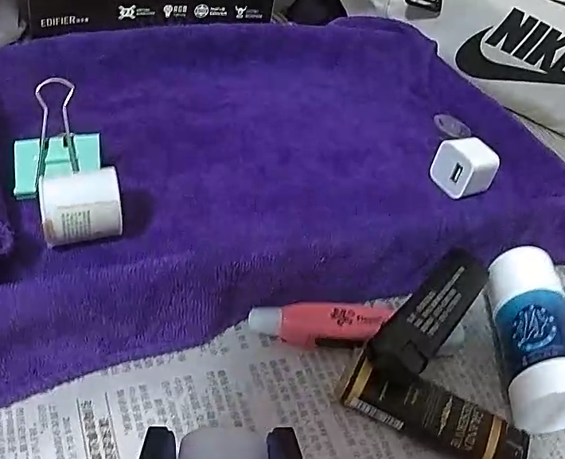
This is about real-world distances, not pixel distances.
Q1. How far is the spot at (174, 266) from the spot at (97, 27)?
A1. 31.1cm.

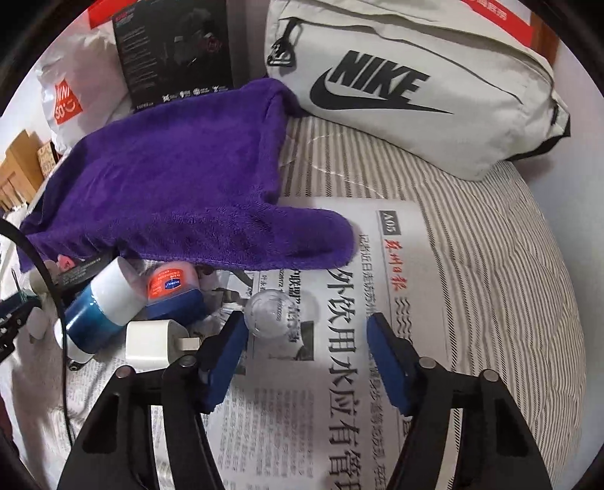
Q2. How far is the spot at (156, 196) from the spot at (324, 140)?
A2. 17.3cm.

